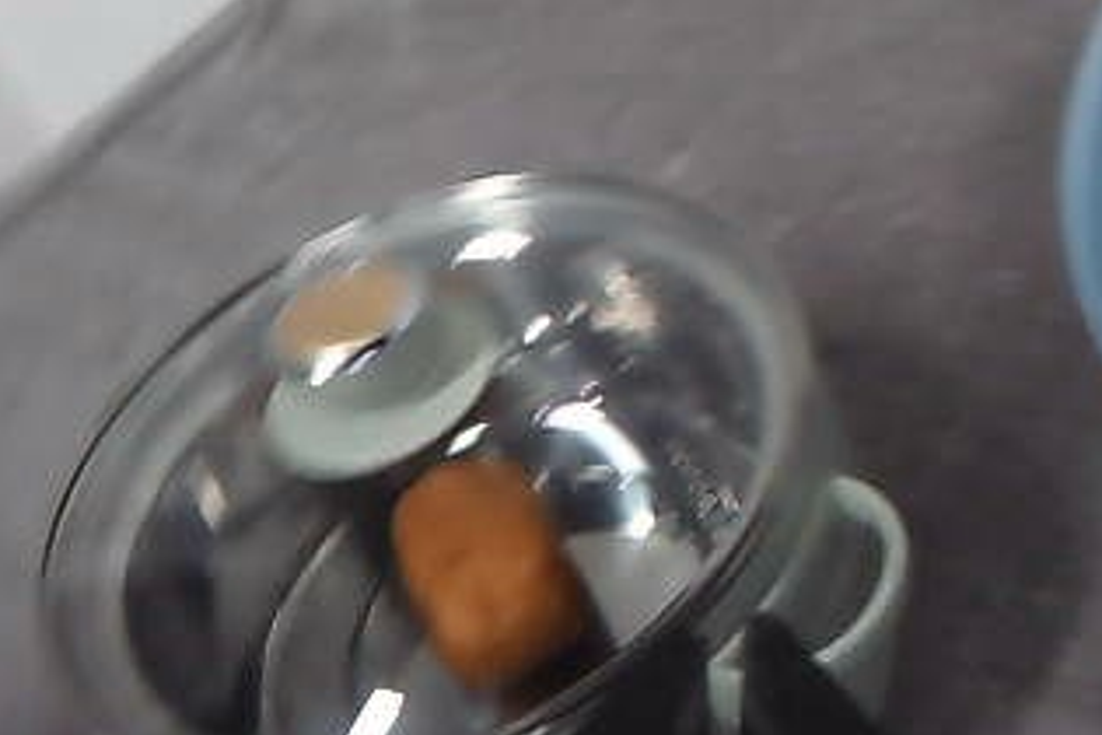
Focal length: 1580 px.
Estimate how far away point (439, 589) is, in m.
0.49
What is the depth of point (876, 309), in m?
0.66
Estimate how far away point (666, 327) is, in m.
0.53
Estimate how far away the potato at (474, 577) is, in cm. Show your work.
Actual size: about 4.9 cm
Opposite edges: (412, 604), (557, 542)
Apparent size = sqrt((557 - 412)^2 + (604 - 542)^2) = 158 px
Distance = focal length * actual size / apparent size = 1580 * 4.9 / 158 = 49.0 cm
